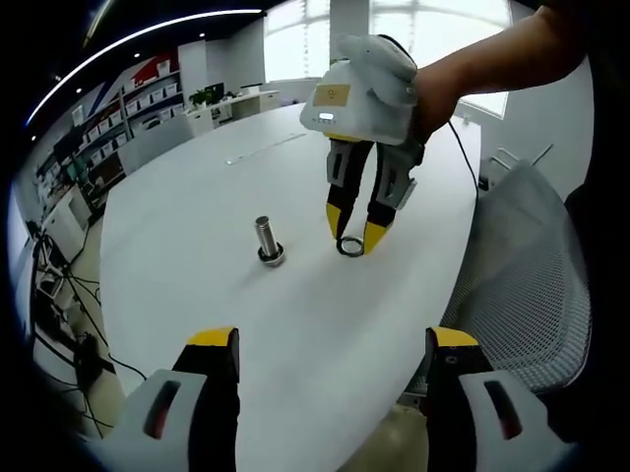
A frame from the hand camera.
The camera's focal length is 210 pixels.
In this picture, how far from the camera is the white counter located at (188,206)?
I'd say 0.375 m.
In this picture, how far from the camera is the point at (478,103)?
I'd say 1.508 m.
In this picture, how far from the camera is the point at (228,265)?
I'd say 0.269 m.
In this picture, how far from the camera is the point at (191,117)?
I'd say 1.567 m.
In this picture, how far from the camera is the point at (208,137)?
I'd say 0.773 m.
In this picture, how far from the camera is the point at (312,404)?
I'd say 0.151 m.
